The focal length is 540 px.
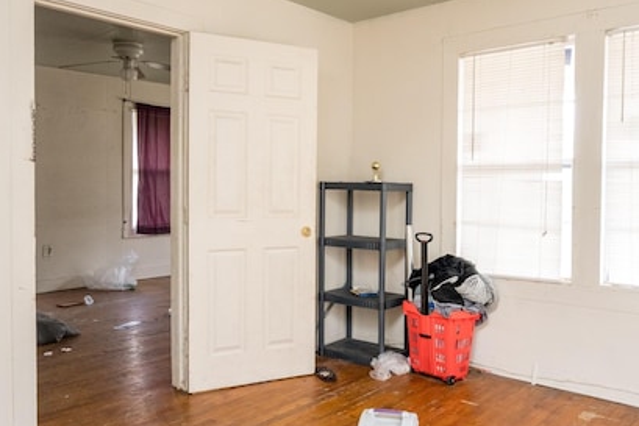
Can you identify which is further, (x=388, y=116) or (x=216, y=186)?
(x=388, y=116)

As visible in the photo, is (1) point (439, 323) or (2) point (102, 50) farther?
(2) point (102, 50)

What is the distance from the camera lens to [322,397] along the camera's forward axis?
3.23 meters

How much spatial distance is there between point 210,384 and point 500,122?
2479 mm

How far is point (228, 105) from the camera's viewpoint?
3368 millimetres

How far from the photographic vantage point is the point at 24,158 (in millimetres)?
2777

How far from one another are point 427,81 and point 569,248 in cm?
154

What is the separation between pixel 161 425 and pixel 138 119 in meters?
5.09

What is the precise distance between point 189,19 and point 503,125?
6.84 ft

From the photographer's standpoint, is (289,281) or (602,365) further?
(289,281)

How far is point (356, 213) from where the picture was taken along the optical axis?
4.28 m

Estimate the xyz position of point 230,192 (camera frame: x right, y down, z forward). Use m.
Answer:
(-0.54, -0.13, 3.40)

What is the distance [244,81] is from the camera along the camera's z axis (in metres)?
3.40

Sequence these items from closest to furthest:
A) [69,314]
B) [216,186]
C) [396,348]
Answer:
[216,186]
[396,348]
[69,314]

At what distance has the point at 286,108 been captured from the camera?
3.54 metres

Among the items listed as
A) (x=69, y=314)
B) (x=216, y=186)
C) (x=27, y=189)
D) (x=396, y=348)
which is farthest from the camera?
(x=69, y=314)

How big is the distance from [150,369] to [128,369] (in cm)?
15

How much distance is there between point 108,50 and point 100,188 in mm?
1931

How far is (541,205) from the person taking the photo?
330 centimetres

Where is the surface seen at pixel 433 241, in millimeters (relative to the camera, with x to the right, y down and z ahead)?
(832, 204, 3848)

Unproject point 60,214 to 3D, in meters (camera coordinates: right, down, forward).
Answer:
(-2.99, 0.01, 6.69)

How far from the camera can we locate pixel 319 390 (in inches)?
131

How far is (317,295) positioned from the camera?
405 centimetres
